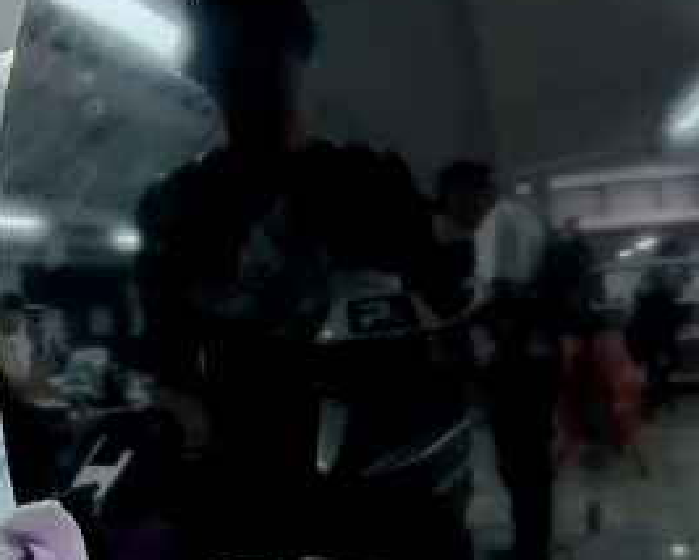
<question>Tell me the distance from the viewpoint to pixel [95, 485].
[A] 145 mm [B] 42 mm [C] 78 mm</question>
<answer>A</answer>
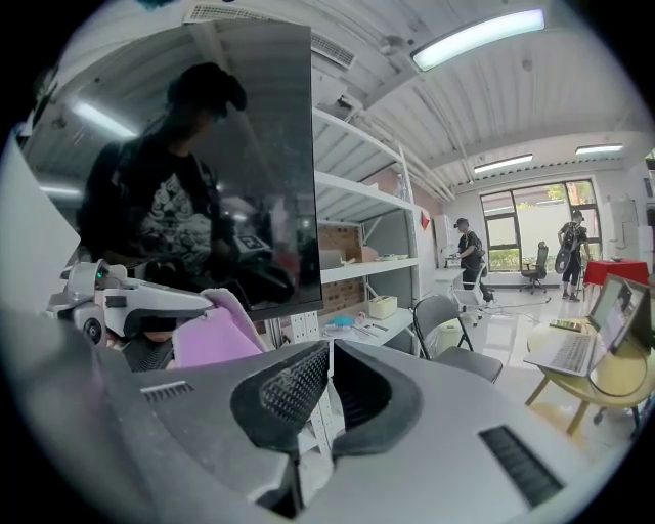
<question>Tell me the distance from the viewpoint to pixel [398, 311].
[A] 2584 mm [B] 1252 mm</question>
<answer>B</answer>
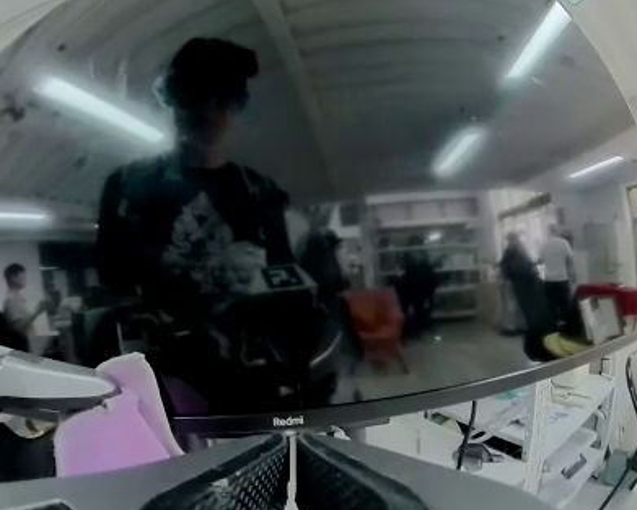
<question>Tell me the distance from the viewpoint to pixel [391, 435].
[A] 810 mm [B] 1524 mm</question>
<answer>A</answer>
